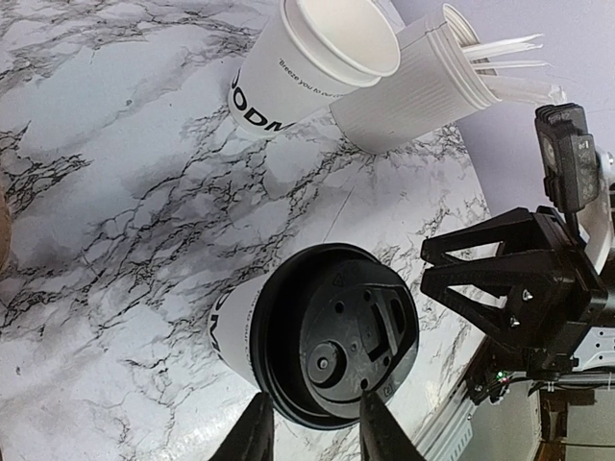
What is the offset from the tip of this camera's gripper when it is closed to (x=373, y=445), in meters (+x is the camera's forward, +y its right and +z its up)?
(-0.024, 0.014, 0.001)

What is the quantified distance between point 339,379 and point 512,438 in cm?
67.4

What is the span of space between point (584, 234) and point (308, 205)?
218 mm

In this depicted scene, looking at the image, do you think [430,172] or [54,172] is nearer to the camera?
[54,172]

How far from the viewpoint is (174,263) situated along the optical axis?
0.681ft

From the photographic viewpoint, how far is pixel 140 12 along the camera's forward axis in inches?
8.39

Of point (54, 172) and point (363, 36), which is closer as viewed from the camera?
point (54, 172)

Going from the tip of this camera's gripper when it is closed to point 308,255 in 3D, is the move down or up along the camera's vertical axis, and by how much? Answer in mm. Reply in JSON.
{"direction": "up", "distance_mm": 45}

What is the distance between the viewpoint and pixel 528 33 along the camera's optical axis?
1.347ft

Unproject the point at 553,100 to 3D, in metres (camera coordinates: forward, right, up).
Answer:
(0.186, 0.184, 0.105)

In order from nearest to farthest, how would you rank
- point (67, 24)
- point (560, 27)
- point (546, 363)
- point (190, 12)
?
1. point (546, 363)
2. point (67, 24)
3. point (190, 12)
4. point (560, 27)

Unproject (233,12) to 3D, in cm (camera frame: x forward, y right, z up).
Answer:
(27.4, -8.3, 23.3)

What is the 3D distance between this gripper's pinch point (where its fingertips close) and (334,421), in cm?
4.7

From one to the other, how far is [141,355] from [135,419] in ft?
0.146

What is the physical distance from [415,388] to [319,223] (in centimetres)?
22.0

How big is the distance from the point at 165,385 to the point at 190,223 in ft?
0.376

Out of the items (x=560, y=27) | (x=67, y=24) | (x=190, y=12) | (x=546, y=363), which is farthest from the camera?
(x=560, y=27)

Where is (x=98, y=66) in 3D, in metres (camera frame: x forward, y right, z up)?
(0.188, -0.165, 0.131)

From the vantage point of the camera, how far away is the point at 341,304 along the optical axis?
13.2 cm

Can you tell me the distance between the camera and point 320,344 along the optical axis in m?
0.124

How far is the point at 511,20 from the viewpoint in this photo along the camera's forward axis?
0.422 meters

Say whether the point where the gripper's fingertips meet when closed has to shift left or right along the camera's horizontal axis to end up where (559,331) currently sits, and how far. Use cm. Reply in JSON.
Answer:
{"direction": "right", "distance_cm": 13.5}

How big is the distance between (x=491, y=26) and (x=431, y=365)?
0.587m

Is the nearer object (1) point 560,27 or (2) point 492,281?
(2) point 492,281

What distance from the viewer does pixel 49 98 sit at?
164 mm

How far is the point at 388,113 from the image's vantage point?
0.289 meters

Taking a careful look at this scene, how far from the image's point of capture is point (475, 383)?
1.326ft
